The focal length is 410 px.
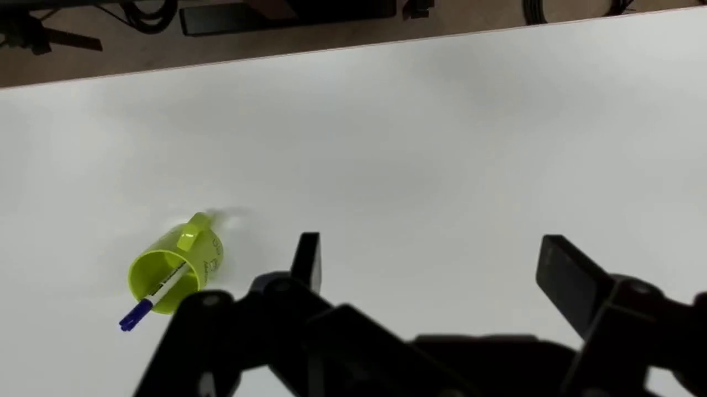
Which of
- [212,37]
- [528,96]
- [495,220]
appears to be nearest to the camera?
[528,96]

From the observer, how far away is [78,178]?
1.783ft

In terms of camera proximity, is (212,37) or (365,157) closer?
(365,157)

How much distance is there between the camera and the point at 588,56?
50.9cm

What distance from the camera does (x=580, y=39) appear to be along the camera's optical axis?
503mm

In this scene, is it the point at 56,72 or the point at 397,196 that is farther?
the point at 56,72

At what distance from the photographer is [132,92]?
0.512m

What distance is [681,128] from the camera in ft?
1.761

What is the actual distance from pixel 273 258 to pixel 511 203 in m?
0.345

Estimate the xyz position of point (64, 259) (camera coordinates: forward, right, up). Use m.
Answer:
(0.577, -0.414, -0.085)

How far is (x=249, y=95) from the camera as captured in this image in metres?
0.515

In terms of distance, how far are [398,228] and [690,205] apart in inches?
16.15

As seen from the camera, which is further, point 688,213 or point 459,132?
point 688,213

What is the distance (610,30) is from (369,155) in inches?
13.14

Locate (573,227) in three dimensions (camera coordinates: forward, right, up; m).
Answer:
(0.576, 0.309, -0.039)

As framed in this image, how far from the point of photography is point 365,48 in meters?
0.501

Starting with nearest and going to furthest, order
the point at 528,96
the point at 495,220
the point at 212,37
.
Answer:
the point at 528,96 < the point at 495,220 < the point at 212,37

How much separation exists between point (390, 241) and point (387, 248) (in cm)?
1.1

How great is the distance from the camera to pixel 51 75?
4.158 feet

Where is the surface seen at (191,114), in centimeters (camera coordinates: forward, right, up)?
(52.1, -21.1, 11.1)

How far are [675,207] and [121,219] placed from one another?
772mm

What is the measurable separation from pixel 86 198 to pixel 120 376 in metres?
0.291

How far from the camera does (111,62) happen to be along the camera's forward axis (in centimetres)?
125.7
